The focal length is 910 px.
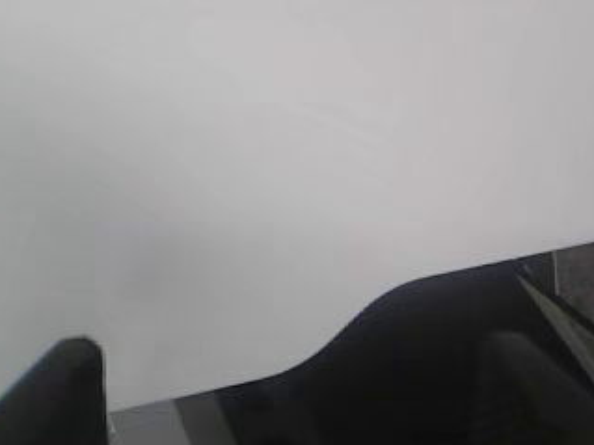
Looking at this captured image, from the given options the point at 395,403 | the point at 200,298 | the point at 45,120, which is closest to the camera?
the point at 45,120

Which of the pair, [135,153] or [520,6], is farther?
[520,6]

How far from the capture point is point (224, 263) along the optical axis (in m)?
0.324

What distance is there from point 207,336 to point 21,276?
0.222 feet

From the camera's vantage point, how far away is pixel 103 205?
1.015ft

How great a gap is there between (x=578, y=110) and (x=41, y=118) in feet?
0.647

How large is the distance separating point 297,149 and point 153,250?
61 millimetres

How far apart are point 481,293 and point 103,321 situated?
1.444ft

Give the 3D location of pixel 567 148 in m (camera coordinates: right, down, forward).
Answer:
(0.102, -0.028, 0.350)

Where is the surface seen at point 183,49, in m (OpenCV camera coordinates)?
(-0.039, -0.059, 0.306)

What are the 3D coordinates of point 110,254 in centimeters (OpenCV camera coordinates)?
(-6.4, 1.1, 31.3)

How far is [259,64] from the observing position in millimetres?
314

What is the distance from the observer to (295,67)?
317 millimetres

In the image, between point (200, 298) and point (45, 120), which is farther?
point (200, 298)

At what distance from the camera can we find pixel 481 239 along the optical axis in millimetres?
348

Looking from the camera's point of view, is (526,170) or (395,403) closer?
(526,170)

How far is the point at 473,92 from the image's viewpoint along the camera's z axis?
13.24 inches

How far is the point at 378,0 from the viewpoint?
32.1 centimetres

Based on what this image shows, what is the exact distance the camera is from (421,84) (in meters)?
0.331

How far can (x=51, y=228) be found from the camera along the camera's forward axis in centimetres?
30.6

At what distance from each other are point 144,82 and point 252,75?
0.122 ft

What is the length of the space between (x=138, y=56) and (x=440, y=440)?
0.364 metres

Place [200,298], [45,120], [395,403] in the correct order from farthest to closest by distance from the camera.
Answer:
[395,403]
[200,298]
[45,120]
